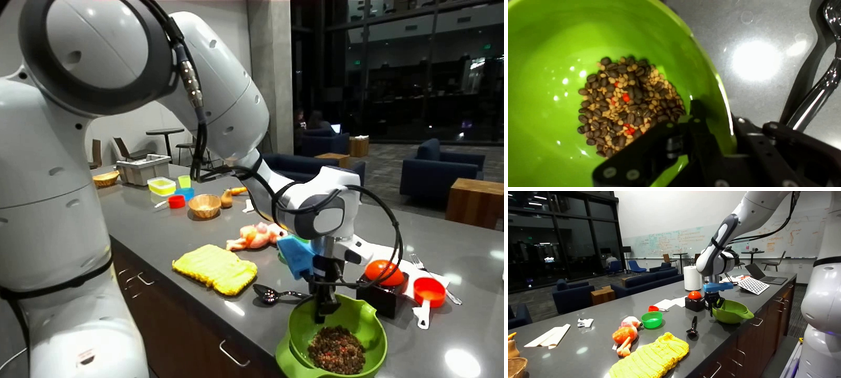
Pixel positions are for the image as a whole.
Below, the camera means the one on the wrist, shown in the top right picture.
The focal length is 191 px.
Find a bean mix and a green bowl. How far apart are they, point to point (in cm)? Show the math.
Bean mix: at (628, 109), depth ≈ 19.6 cm
Green bowl: at (547, 116), depth ≈ 18.4 cm
Gap in the image plane ≈ 7.5 cm
Depth gap = 19.6 - 18.4 = 1.2 cm
Straight-line distance = sqrt(gap in the image plane^2 + depth gap^2) = sqrt(7.5^2 + 1.2^2) = 7.6 cm
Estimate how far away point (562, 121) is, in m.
0.193
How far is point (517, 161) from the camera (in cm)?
15.7
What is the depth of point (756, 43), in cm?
19.5
